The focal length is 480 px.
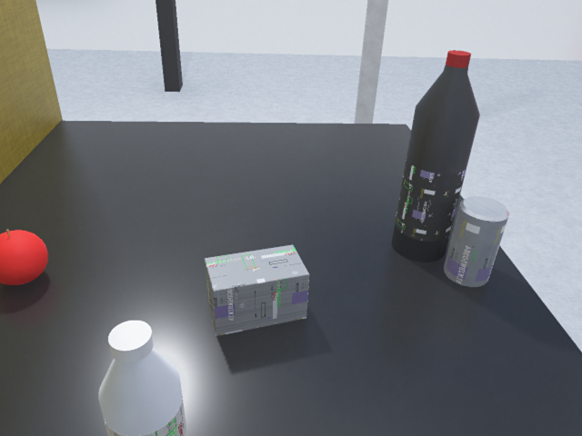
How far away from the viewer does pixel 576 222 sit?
2191mm

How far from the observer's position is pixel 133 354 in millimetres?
341

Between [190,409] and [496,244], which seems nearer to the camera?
[190,409]

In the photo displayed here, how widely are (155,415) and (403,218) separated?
0.49 m

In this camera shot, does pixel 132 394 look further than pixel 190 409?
No

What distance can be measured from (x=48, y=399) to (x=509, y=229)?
79.74 inches

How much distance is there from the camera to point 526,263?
6.230ft

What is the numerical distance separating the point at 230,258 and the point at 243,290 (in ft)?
0.19

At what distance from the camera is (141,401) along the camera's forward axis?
1.160ft

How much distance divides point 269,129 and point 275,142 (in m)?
0.08

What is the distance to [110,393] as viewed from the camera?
35.6cm

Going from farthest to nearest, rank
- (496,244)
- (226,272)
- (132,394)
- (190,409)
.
(496,244)
(226,272)
(190,409)
(132,394)

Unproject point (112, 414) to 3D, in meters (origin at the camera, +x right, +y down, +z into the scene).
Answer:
(-0.133, 0.146, 0.355)

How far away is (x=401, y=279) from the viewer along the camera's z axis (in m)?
0.71

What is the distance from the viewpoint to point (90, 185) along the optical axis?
0.93 metres

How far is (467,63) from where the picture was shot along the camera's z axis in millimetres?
623

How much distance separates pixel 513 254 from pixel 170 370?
186.6 cm

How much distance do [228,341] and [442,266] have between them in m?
0.36

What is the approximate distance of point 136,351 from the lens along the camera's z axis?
1.119ft

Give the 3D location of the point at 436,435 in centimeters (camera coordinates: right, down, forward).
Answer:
(15.1, 22.6, 49.5)

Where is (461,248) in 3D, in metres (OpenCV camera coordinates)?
(0.242, 0.043, 0.677)

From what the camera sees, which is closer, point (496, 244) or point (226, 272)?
point (226, 272)

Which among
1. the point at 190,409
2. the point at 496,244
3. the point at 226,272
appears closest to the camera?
the point at 190,409
